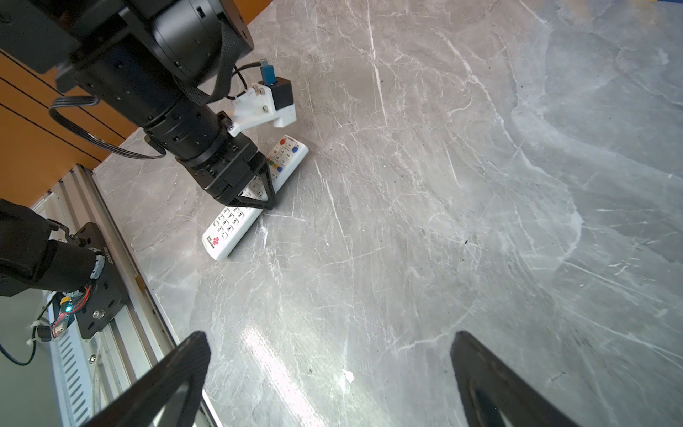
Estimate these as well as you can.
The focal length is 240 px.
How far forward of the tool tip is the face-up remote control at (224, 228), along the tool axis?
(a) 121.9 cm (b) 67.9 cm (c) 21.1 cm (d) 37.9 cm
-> (c) 21.1 cm
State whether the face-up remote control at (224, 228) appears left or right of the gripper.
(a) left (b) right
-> (a) left
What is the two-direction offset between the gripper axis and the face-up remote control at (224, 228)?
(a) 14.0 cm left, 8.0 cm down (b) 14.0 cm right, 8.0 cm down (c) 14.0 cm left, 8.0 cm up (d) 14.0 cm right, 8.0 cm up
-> (a) 14.0 cm left, 8.0 cm down
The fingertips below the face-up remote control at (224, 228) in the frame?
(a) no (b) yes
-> (b) yes
